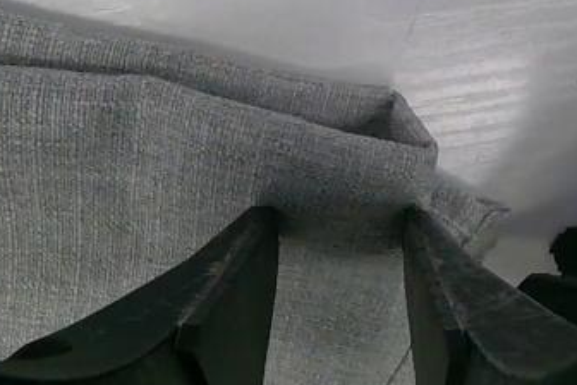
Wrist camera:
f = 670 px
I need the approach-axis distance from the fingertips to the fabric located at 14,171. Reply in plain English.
Along where the gripper points, the separation between its tips and the fabric located at 14,171 is 0.3 inches.
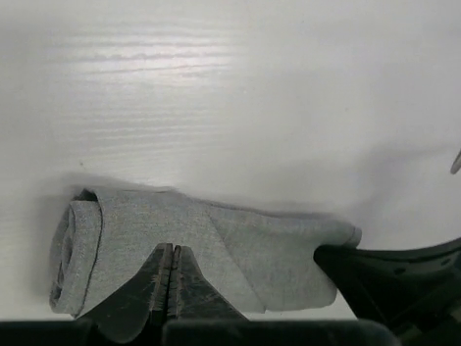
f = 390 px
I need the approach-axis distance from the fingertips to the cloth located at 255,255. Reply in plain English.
Along where the gripper points, the separation between its tips and the cloth located at 255,255 is 3.2 inches.
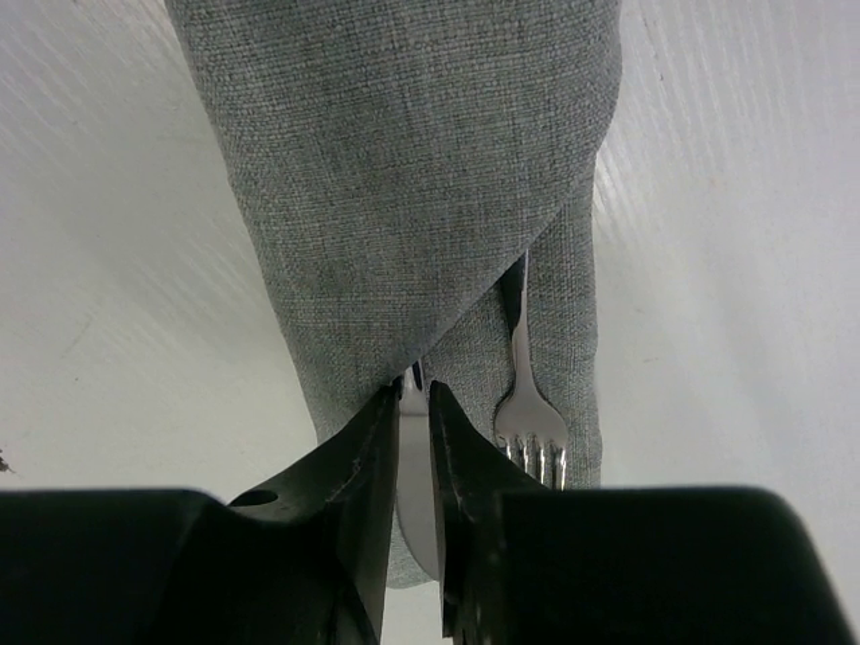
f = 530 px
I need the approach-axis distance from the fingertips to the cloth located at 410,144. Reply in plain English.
Along where the gripper points, the separation between its tips and the cloth located at 410,144 is 0.8 inches.
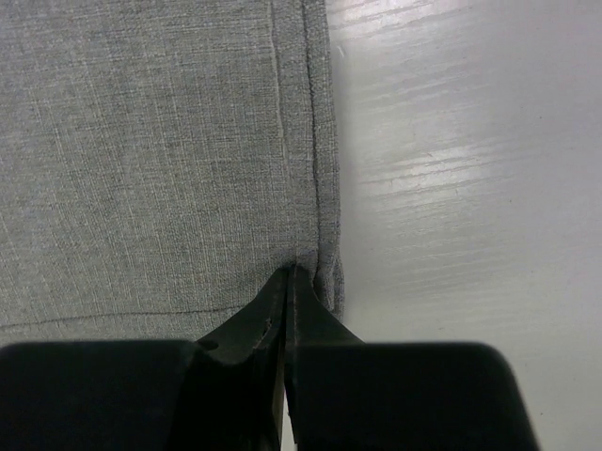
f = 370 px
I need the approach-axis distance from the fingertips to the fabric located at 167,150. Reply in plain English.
Along where the gripper points, the separation between its tips and the fabric located at 167,150 is 1.0 inches.
